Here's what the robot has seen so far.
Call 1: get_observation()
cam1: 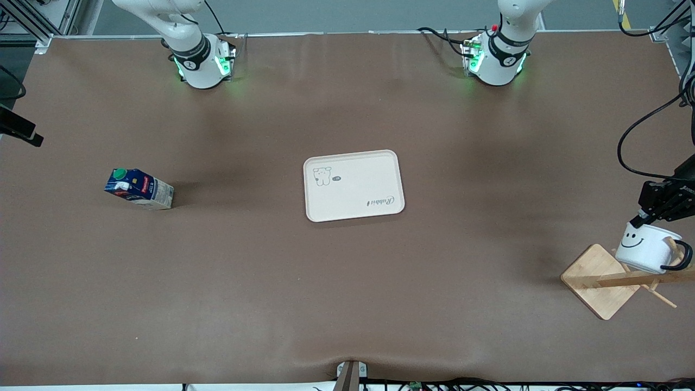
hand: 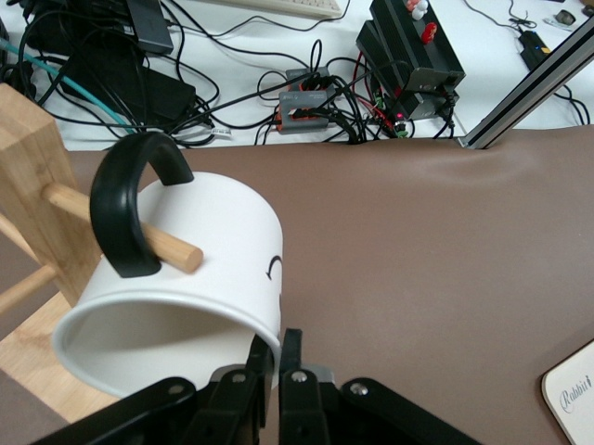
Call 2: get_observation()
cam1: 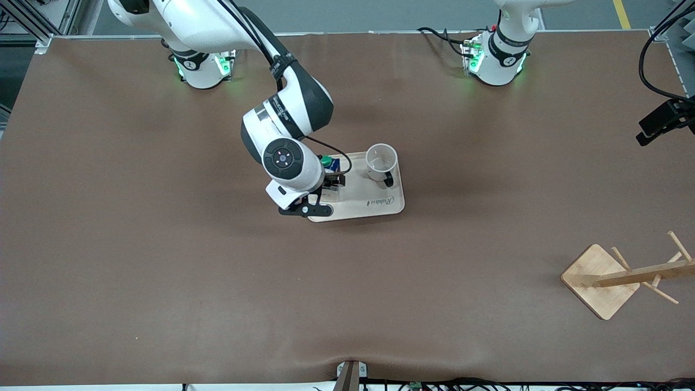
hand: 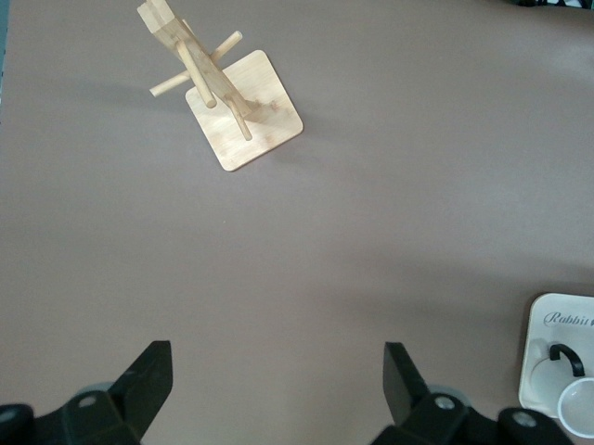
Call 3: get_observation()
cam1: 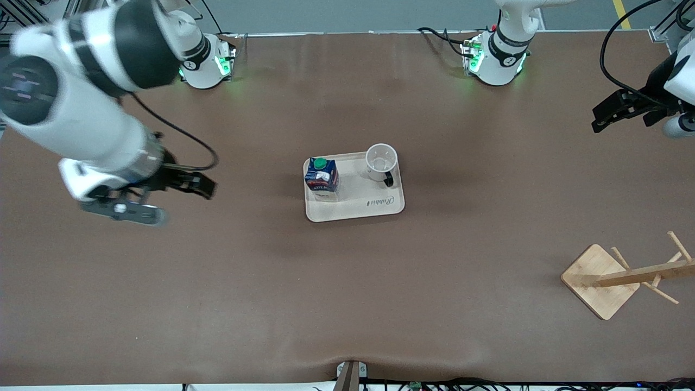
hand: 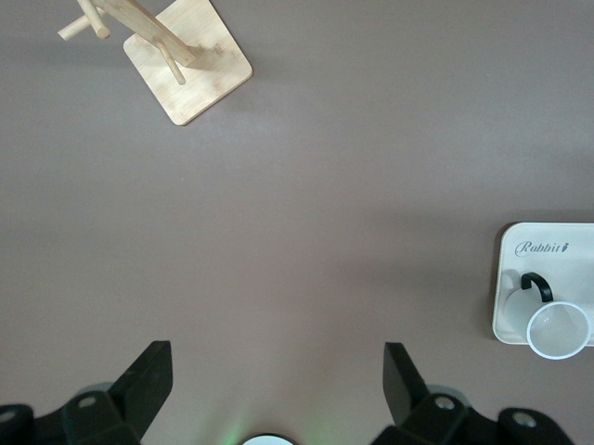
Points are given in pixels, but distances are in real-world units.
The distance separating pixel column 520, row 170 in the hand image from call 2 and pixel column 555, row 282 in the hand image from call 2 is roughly 20.6cm.
